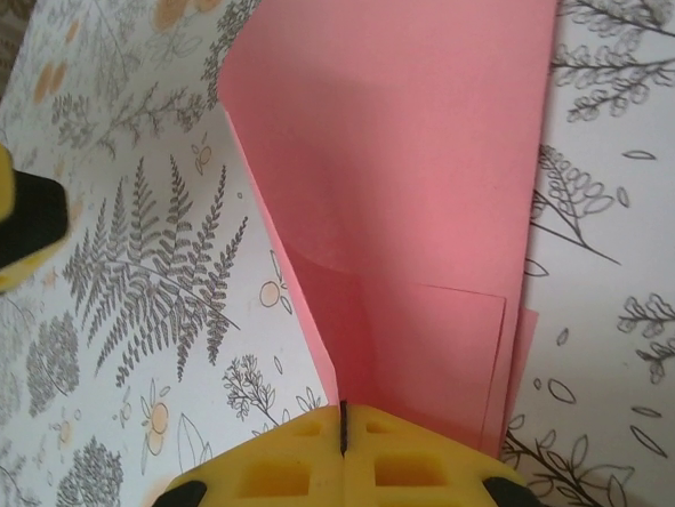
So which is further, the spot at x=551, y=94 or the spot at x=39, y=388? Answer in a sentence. The farther one is the spot at x=39, y=388.
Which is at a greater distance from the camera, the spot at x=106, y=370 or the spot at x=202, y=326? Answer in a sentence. The spot at x=106, y=370 is further.
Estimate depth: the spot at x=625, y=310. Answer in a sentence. The spot at x=625, y=310 sits about 7.6cm away.
